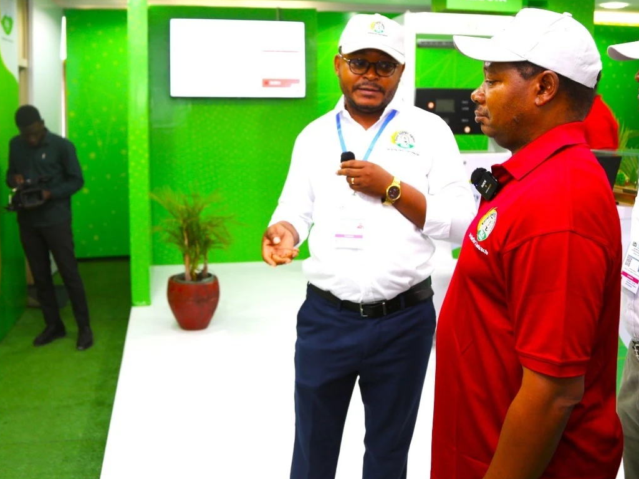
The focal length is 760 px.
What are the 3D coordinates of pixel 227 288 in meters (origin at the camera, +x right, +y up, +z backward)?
(-0.79, -0.42, -6.49)

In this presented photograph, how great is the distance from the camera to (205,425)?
11.8 ft

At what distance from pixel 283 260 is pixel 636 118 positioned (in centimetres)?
761

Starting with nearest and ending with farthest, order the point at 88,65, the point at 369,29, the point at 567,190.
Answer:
the point at 567,190 → the point at 369,29 → the point at 88,65

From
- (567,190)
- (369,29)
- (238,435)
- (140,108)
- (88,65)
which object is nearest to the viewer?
(567,190)

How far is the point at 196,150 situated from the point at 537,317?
21.4 feet

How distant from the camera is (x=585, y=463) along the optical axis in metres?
1.29

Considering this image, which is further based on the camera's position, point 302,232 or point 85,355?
point 85,355

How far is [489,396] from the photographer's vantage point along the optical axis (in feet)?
4.35

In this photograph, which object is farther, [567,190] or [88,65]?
[88,65]

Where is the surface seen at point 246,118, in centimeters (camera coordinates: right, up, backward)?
(-73, 121, -748)

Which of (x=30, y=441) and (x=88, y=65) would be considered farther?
(x=88, y=65)

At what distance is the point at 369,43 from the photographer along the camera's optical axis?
2.14m

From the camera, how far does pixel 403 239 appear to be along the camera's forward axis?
2.16m

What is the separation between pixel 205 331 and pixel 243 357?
65 cm

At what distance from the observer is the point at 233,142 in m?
7.49

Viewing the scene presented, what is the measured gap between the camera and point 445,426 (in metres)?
1.42

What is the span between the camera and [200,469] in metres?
3.16

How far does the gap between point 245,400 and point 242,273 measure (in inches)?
130

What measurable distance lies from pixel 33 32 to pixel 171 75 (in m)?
1.36

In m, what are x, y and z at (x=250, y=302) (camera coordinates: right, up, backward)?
(-0.55, -0.50, -5.97)

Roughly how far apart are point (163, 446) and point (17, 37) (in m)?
3.79

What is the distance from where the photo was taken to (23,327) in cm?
542
